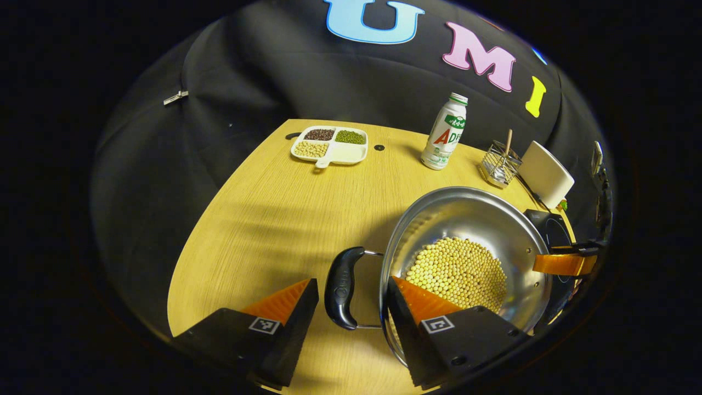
1. Between pixel x=461, y=179 and pixel x=314, y=274, which is nearer the lens?
Pixel x=314, y=274
2. What's the depth to pixel x=387, y=221?
25.0 cm
3. Which is nearest the camera out of pixel x=470, y=103 and pixel x=216, y=243?
Pixel x=216, y=243
4. Determine the distance from pixel x=477, y=212 to pixel x=314, y=274.
24.0 cm
5. Looking at this photo, what's the depth of pixel x=477, y=212?
20.8 cm
6. Can you tell how far pixel x=458, y=241 is from the camera?
21.5 cm
